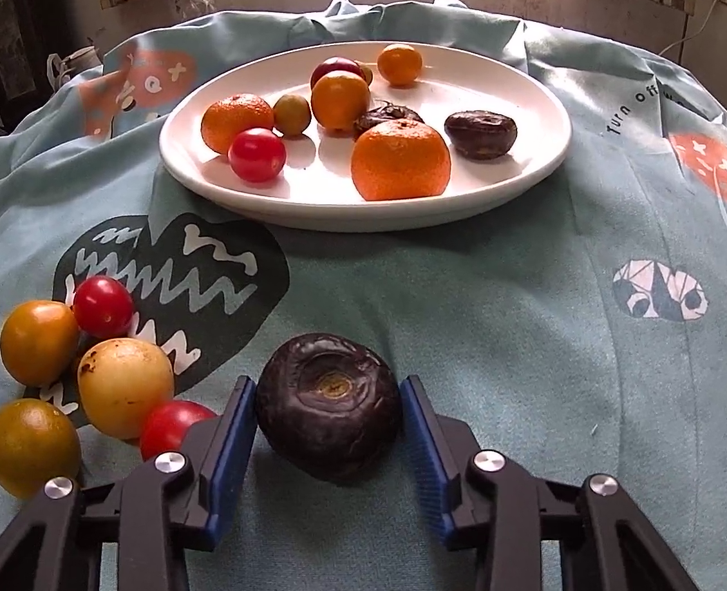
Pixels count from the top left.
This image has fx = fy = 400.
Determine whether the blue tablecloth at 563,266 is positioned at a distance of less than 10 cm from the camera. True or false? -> False
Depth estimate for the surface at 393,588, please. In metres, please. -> 0.090 m
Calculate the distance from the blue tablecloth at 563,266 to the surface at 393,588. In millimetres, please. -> 142 mm
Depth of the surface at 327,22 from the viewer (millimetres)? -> 319 mm
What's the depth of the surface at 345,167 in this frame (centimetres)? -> 21.1 cm
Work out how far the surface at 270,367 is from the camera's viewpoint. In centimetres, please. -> 11.7 cm
